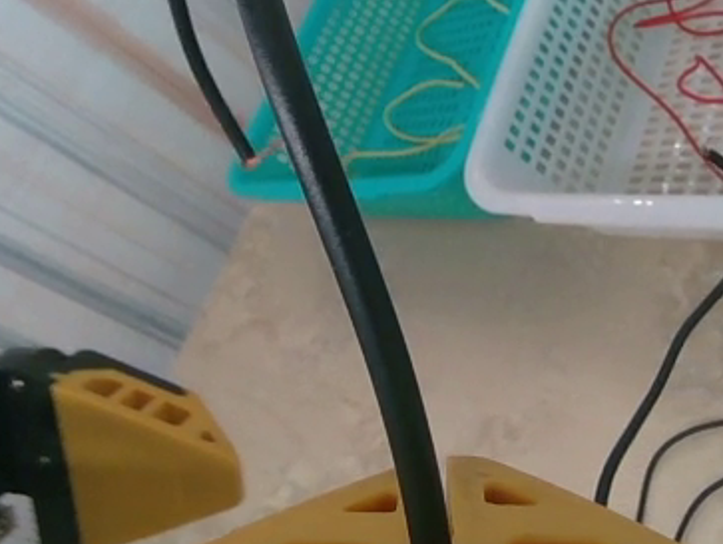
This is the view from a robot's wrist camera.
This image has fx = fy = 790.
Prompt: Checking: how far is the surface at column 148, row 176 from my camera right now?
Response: 32.5 in.

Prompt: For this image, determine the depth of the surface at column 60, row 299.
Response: 30.9 in.

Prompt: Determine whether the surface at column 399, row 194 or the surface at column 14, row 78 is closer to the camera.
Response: The surface at column 399, row 194.

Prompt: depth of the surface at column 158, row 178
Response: 32.8 in.

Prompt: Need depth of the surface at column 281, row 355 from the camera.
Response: 26.8 in.

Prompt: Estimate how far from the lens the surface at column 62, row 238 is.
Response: 30.7 in.

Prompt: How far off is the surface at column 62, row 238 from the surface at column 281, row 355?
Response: 10.3 in.

